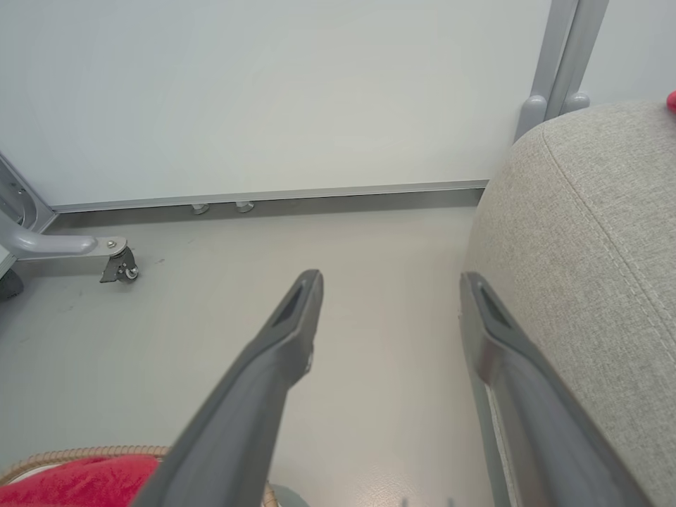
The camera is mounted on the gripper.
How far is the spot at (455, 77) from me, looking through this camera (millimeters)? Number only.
505
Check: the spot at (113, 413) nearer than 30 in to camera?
yes
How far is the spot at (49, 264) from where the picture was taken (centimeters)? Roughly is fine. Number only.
77
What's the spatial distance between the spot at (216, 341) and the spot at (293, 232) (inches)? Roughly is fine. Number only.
10
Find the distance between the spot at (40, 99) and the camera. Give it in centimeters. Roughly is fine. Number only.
59
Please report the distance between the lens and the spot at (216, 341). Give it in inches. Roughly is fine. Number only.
23
